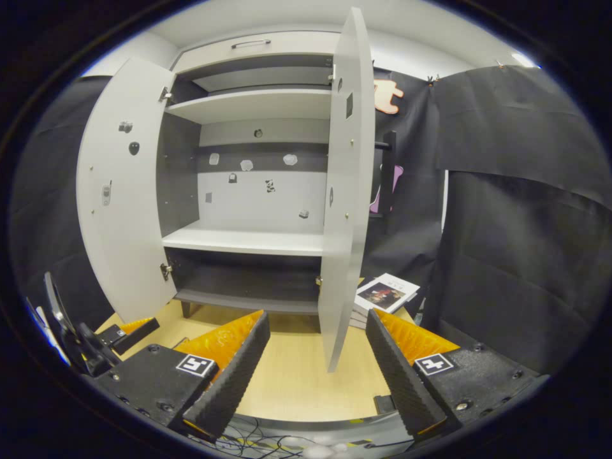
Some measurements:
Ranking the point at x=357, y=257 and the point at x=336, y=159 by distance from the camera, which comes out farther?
point at x=336, y=159
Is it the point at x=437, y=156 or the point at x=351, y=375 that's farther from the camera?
point at x=437, y=156
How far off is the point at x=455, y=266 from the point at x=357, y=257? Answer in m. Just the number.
0.852
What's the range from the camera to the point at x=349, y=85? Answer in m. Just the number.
0.213
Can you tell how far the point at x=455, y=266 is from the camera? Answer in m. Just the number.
0.759
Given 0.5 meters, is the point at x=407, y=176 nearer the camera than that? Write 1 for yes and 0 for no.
0
